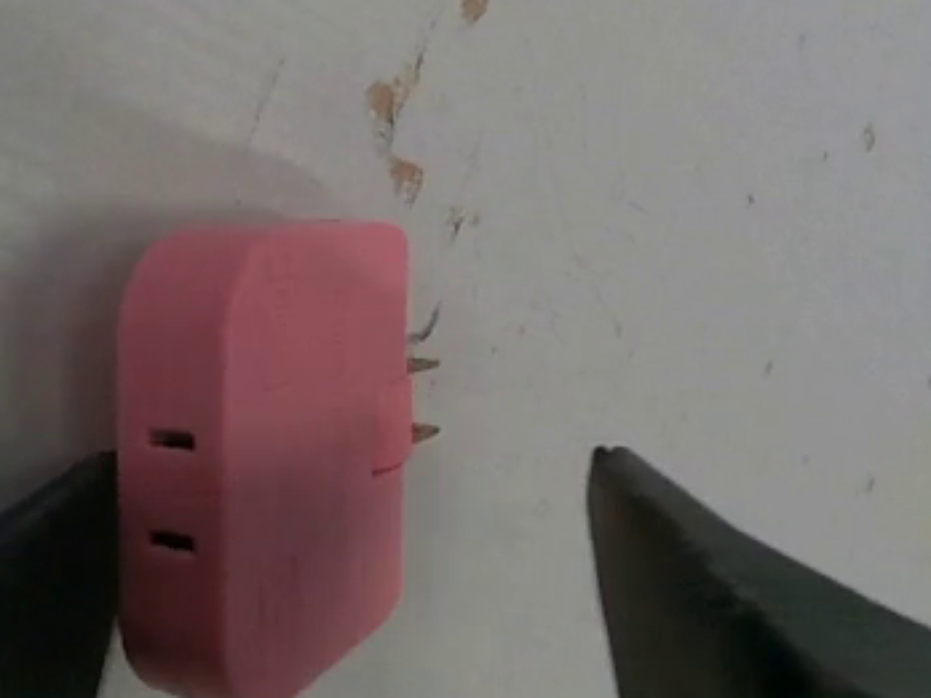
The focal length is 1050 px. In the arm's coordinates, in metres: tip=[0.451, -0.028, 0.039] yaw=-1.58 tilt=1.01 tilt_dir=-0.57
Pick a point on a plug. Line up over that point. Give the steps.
Plug: at (271, 431)
Spot straight below the gripper: (345, 459)
Offset right in the image ≈ -0.016 m
Offset up in the image ≈ 0.006 m
Image right, in the arm's axes = (cos(yaw), sin(yaw)) = (cos(-1.58), sin(-1.58)) = (-0.009, -1.000)
Image up, in the arm's axes = (-sin(yaw), cos(yaw)) = (1.000, -0.009)
Move = offset right × image right + offset up × image up = -0.016 × (-0.009, -1.000) + 0.006 × (1.000, -0.009) = (0.006, 0.016) m
Target = tip + move = (0.451, -0.028) + (0.006, 0.016) = (0.457, -0.012) m
Distance to move = √(0.006² + 0.016²) = 0.017 m
Lined up to begin with (within 0.02 m)? 0.017 < 0.02, so yes
